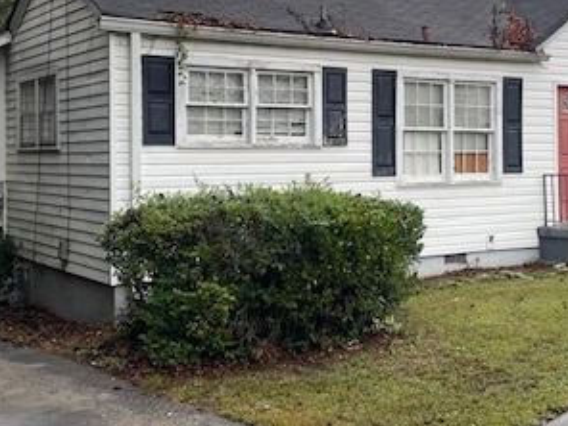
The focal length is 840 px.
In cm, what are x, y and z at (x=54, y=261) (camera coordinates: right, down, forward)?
(-279, 58, 1066)

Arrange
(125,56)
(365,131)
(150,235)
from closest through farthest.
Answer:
(150,235) < (125,56) < (365,131)

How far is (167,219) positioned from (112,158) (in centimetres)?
232

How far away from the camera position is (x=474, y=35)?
1169cm

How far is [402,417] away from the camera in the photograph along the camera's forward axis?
568cm

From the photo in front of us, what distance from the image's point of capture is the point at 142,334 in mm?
7460

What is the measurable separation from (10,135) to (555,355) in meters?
8.12

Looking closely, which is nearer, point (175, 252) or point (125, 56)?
point (175, 252)

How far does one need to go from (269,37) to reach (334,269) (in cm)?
358

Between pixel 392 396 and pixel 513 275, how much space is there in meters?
5.74

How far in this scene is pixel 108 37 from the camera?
29.5ft

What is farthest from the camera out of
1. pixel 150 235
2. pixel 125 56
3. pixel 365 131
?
pixel 365 131

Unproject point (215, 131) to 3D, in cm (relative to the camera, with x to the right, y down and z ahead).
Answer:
(-78, -95, 974)

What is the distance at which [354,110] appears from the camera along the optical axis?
420 inches

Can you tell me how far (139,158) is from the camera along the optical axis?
9143mm

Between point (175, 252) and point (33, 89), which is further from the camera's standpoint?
point (33, 89)

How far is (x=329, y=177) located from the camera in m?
10.5

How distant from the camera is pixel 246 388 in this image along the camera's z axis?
21.6 feet

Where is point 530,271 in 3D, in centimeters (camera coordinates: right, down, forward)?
(349, 83, 1172)

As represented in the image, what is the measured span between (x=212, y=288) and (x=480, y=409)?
7.89 ft

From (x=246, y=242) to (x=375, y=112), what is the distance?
14.0 ft

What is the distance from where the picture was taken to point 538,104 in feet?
39.7

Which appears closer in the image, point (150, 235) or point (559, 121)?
point (150, 235)
